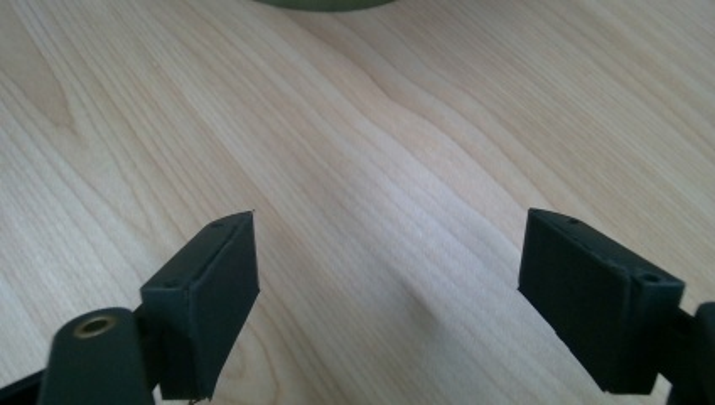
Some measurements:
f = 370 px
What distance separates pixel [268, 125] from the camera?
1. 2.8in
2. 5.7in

2

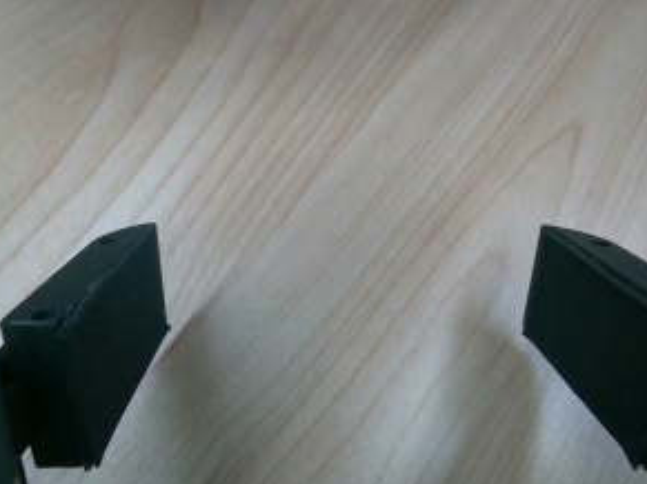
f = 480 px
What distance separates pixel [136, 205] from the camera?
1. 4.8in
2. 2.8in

1

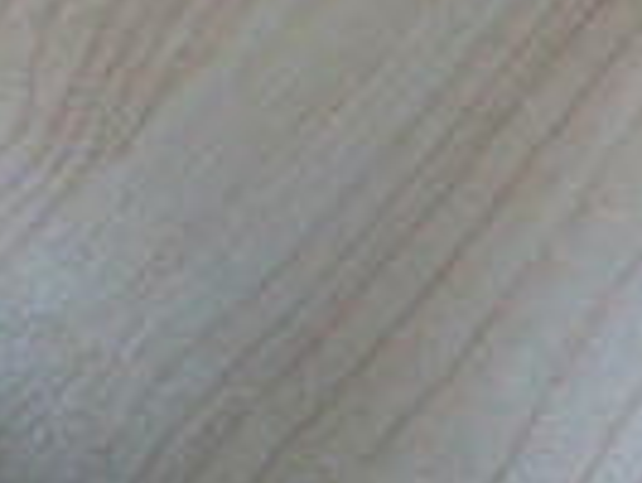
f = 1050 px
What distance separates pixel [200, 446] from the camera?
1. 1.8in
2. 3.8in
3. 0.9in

2

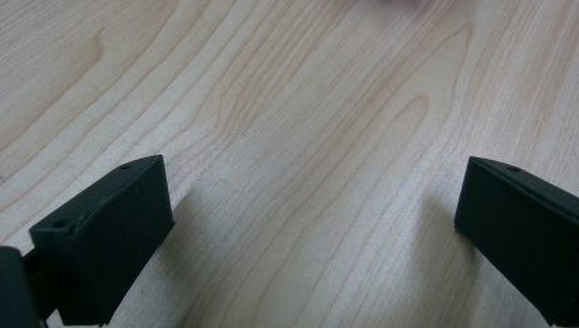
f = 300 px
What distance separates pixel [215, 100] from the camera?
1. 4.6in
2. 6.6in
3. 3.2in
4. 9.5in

1

